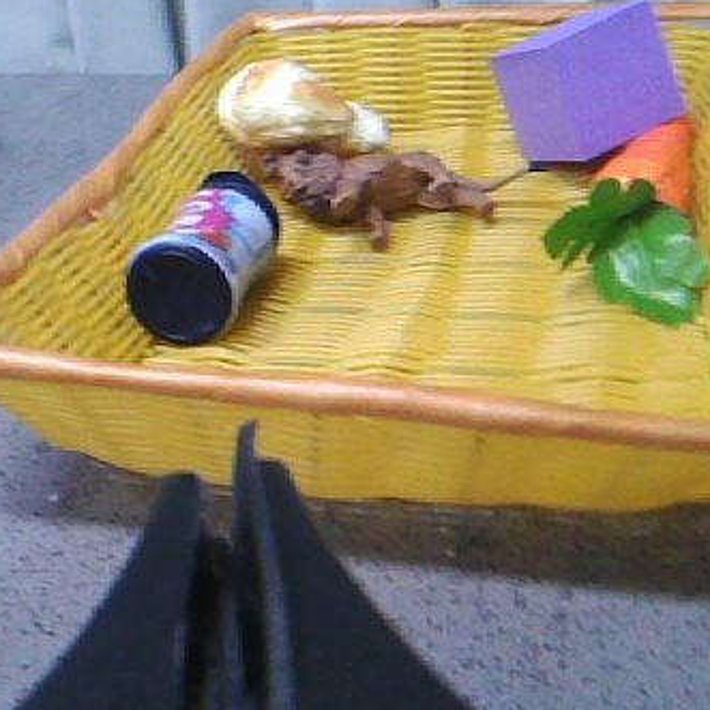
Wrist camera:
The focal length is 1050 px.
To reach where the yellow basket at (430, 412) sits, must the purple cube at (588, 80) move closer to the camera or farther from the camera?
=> closer
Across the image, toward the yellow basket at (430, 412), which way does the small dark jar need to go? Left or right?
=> right
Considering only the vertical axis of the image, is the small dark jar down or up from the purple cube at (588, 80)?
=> down
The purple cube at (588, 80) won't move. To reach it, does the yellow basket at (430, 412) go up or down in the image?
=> up
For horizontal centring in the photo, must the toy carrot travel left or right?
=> left
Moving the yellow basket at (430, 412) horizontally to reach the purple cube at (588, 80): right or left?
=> right
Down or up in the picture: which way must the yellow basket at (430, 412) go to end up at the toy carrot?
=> up
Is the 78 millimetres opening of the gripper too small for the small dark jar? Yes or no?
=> no
